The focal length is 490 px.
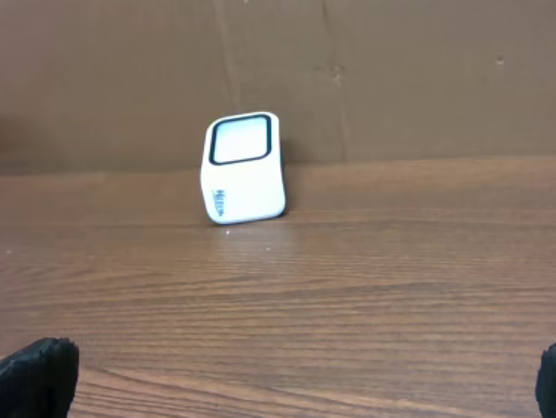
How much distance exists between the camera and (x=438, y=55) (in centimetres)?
54.6

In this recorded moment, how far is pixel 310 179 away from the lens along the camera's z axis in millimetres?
619

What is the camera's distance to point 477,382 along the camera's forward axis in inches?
11.84

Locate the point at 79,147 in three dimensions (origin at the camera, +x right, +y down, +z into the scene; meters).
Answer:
(-0.323, -0.102, 0.810)

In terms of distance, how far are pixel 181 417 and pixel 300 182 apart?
0.35 metres

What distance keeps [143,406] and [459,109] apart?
46.2 cm

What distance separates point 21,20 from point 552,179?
753 millimetres

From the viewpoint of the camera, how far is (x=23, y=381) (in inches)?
3.27

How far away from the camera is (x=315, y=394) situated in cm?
32.0

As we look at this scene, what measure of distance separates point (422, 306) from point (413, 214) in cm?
14.6

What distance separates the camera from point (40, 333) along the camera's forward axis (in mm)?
438

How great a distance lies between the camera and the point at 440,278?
39.7 centimetres

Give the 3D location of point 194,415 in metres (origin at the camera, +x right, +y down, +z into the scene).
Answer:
(-0.054, 0.135, 0.326)

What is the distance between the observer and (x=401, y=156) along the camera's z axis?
624 millimetres

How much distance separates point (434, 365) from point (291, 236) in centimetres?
21.7

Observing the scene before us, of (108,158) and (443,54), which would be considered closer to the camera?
(443,54)

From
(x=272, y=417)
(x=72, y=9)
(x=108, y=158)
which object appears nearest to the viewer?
(x=272, y=417)

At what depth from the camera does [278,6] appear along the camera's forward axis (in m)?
0.58

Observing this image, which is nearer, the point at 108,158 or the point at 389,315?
the point at 389,315

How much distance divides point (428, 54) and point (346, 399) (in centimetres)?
40.6

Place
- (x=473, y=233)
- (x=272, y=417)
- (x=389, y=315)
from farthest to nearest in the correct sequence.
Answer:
1. (x=473, y=233)
2. (x=389, y=315)
3. (x=272, y=417)

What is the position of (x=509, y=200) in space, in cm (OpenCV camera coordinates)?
(23.9, -0.8, 48.3)

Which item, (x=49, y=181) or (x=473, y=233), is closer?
(x=473, y=233)
